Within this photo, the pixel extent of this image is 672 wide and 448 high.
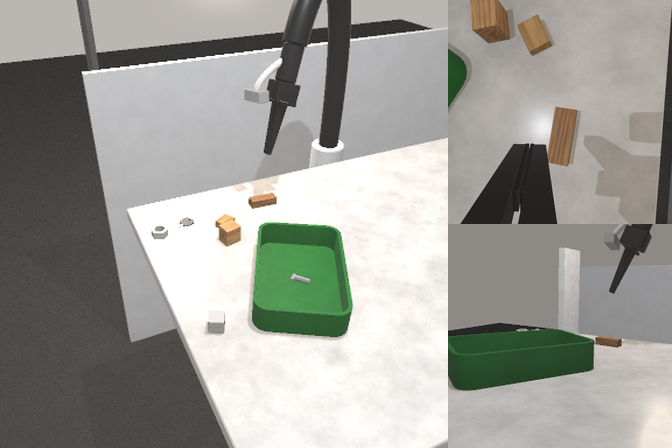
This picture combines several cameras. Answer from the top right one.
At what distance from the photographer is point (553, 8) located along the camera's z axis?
0.818ft

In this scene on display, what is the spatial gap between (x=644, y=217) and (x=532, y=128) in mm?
153

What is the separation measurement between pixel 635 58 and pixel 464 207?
268mm

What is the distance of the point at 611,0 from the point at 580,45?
0.203 ft

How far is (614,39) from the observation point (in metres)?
0.237

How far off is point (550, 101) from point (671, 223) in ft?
3.147

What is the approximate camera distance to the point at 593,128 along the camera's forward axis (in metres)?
0.233

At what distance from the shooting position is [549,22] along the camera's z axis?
0.249 meters

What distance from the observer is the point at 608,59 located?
0.236 metres

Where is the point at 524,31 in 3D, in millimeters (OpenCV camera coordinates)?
(-41, -92, 235)

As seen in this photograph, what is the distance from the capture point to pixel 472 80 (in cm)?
25.7

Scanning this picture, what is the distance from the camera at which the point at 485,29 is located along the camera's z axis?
0.738 feet

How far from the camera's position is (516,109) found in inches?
9.72

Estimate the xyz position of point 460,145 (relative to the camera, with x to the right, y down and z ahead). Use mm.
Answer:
(-126, 43, 253)

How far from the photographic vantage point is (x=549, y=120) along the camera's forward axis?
24.0cm

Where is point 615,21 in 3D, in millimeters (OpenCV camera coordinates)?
(63, -103, 238)
